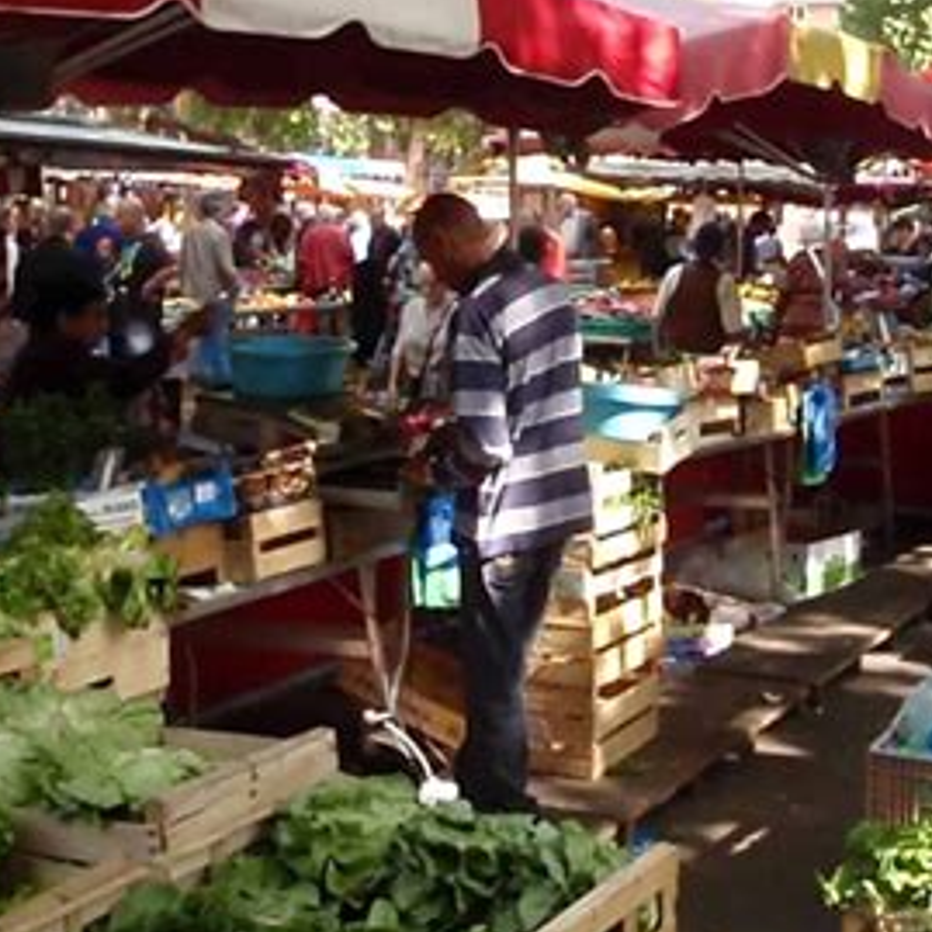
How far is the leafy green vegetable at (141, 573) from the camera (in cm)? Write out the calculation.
Endpoints: (141, 532), (141, 625)
True size ≈ 22.9 cm
Apparent size = 625 - 532 = 93 px
Focal length ≈ 1840 px
Depth = focal length * true size / apparent size = 1840 * 22.9 / 93 = 453.1 cm
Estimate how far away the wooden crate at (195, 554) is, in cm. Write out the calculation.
Endpoints: (154, 543), (227, 543)
True size ≈ 20.9 cm
Apparent size = 227 - 154 = 73 px
Depth = focal length * true size / apparent size = 1840 * 20.9 / 73 = 526.8 cm
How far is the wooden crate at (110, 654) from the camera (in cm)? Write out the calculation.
Endpoints: (49, 665), (170, 659)
True size ≈ 29.7 cm
Apparent size = sqrt((170 - 49)^2 + (665 - 659)^2) = 121 px
Depth = focal length * true size / apparent size = 1840 * 29.7 / 121 = 451.6 cm
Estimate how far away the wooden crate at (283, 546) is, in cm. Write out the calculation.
Endpoints: (226, 555), (326, 529)
True size ≈ 30.9 cm
Apparent size = sqrt((326 - 226)^2 + (555 - 529)^2) = 103 px
Depth = focal length * true size / apparent size = 1840 * 30.9 / 103 = 552.0 cm
